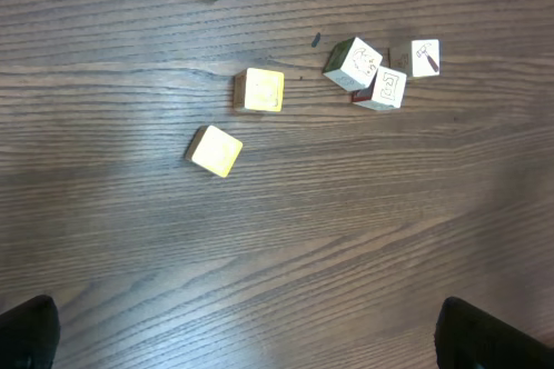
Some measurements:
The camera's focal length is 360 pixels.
If this image were shown on a transparent display and viewed from its front, is the cream cube near (414,56) to the left or right of the hammer-marked block near (258,82)? right
When the cream cube near (414,56) is spotted after the hammer-marked block near (258,82) during a straight side-to-side glance across the photo, toward which side, right or left, is the glance moving? right
